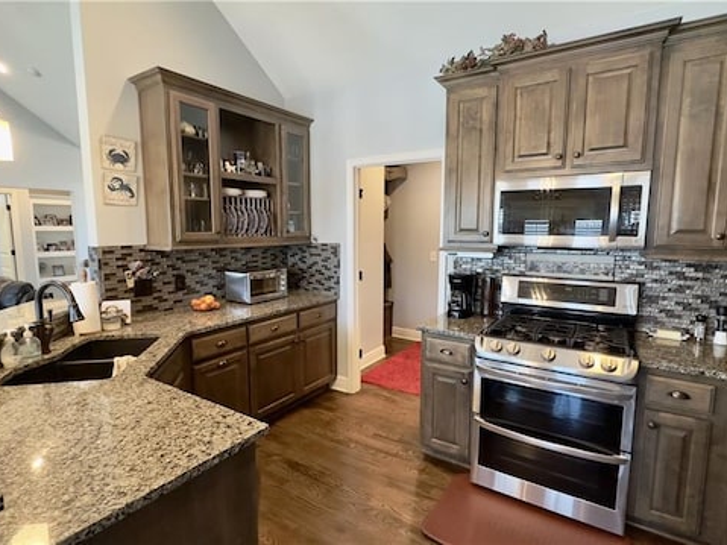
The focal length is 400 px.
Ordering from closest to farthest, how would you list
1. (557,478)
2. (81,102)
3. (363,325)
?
(557,478) < (81,102) < (363,325)

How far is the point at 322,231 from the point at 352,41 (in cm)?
159

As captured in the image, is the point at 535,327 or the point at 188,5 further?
the point at 188,5

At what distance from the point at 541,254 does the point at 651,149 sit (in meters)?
0.86

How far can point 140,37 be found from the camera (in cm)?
279

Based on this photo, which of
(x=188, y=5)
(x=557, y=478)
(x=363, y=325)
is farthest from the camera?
(x=363, y=325)

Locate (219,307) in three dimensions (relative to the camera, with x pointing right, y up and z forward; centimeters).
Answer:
(-111, -27, 311)

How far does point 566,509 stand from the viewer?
2.10 meters

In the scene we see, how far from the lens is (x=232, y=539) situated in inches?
47.6

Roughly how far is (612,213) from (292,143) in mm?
2617

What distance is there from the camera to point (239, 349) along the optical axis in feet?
9.29

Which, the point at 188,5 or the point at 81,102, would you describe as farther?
the point at 188,5

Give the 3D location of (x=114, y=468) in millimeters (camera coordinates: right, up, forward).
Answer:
(-625, -492, 1018)

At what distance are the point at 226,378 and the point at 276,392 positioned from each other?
539mm

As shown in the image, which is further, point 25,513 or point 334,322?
point 334,322

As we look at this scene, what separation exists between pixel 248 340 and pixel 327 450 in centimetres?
95

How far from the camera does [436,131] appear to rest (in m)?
3.09

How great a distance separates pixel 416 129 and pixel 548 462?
2455 millimetres

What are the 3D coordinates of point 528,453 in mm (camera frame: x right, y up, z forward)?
(905, -987, 2190)

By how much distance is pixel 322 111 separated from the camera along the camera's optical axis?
145 inches

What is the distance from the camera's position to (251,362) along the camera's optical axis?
116 inches

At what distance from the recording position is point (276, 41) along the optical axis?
11.0 ft

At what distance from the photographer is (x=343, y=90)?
3.52 m
